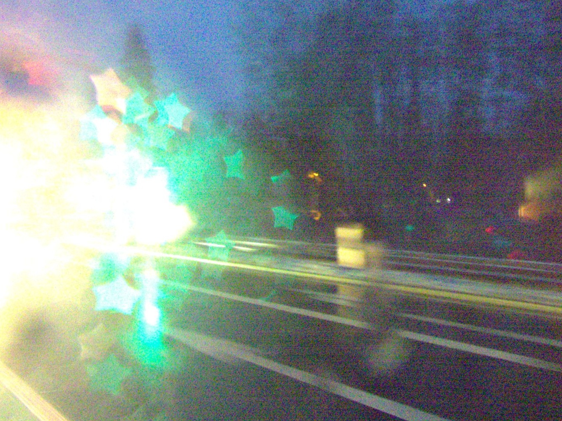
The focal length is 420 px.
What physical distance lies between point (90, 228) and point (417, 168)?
36.8 meters

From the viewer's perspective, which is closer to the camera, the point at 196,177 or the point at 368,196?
the point at 368,196

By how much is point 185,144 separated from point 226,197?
42494 mm

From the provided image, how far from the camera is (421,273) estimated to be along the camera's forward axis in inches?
408

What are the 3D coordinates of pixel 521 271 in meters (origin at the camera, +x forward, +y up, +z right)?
(10.14, -1.47, 5.94)

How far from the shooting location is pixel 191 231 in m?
28.3

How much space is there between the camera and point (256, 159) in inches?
1161

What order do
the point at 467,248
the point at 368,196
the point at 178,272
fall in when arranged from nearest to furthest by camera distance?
the point at 178,272
the point at 467,248
the point at 368,196

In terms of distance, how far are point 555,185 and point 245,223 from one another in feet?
109

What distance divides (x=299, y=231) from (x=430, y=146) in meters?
22.7

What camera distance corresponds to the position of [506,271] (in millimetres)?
10400

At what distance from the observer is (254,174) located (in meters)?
29.4

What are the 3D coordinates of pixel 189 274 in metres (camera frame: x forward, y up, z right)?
(15.48, -2.26, -3.28)

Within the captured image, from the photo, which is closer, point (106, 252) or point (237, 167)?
point (106, 252)

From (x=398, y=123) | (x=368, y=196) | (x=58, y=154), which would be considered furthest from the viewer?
(x=58, y=154)

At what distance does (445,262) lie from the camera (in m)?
11.5

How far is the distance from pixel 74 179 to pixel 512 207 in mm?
64972

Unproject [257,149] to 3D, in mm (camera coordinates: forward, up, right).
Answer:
(27286, 3824, -1512)

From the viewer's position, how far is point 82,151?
7504 cm

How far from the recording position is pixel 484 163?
85.3ft

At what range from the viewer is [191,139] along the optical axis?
2884 inches

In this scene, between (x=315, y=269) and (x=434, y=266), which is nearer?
(x=315, y=269)

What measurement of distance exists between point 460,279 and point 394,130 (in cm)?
4181
